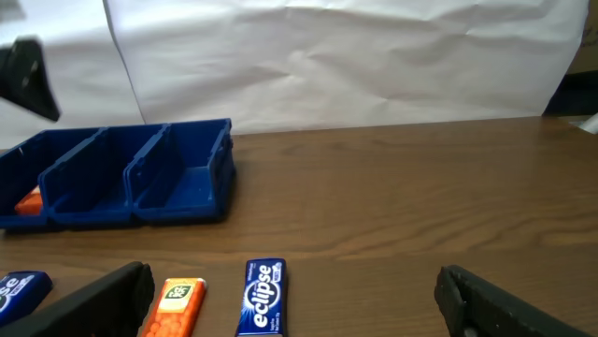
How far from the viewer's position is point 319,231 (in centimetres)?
35.8

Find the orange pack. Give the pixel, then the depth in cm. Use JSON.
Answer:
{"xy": [173, 304], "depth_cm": 26.3}

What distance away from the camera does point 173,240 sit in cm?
35.8

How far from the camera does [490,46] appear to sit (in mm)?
535

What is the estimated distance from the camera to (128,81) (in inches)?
21.19

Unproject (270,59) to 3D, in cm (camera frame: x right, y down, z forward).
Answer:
(-4.6, -19.2, 52.5)

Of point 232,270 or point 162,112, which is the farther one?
point 162,112

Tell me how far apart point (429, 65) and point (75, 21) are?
599 mm

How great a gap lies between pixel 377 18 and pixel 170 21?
1.098ft

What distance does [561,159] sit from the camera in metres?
0.472

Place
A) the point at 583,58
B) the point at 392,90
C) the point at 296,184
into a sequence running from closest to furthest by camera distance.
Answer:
the point at 296,184, the point at 392,90, the point at 583,58

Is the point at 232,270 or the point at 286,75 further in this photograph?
the point at 286,75

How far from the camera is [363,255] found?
32.3 cm

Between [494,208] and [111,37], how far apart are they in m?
0.623

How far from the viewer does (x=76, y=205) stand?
1.267ft

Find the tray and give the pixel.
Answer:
(121,183)

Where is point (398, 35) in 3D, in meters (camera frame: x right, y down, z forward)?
(0.171, -0.230, 0.515)

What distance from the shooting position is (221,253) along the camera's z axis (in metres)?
0.336

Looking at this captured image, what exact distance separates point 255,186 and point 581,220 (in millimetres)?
403
